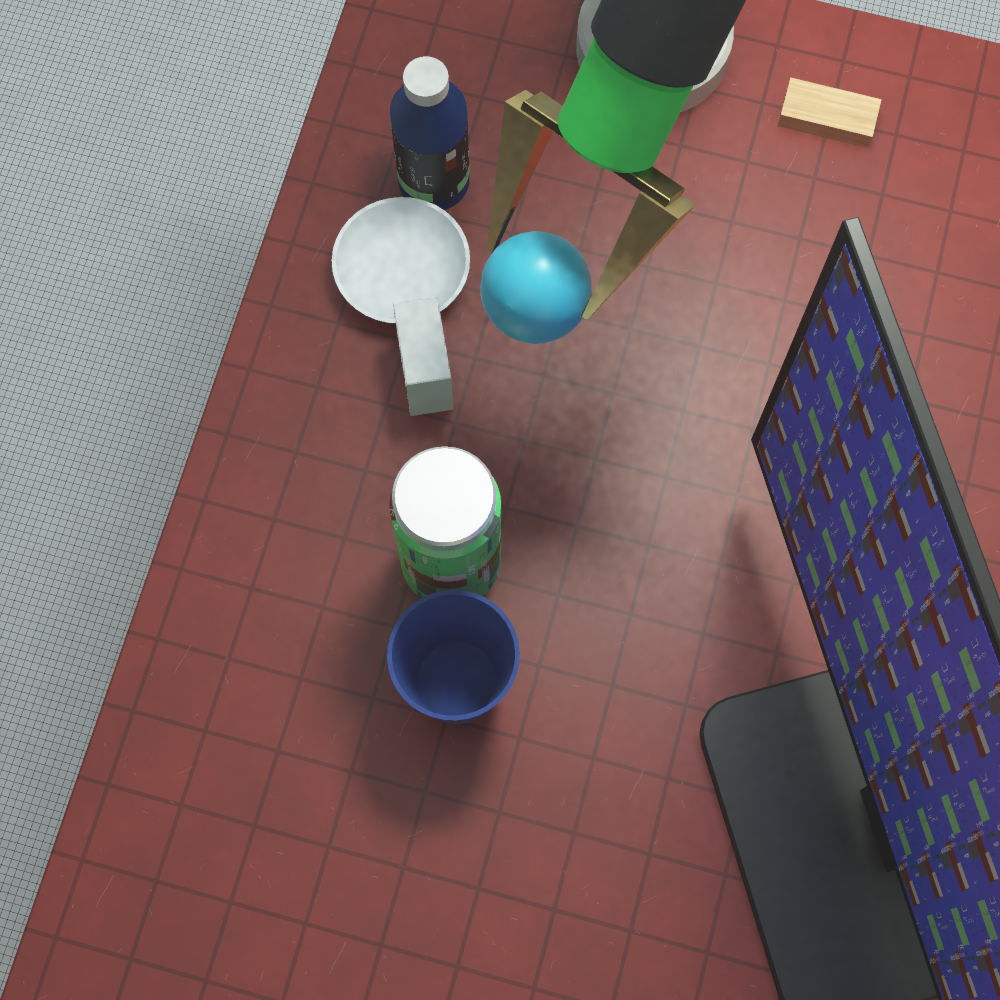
Relative to the camera, point x=875, y=276 sits at a depth of 0.823 meters.
Relative to the camera, the block at x=829, y=112 sits at a depth of 1.276 meters.
Relative to the camera, the ball at x=535, y=287 sits at a depth of 0.997 meters.
Relative to the camera, the jar at x=447, y=522 sits at a depth of 1.041 meters.
Relative to the camera, the bowl at x=399, y=256 sits at a depth of 1.255 meters.
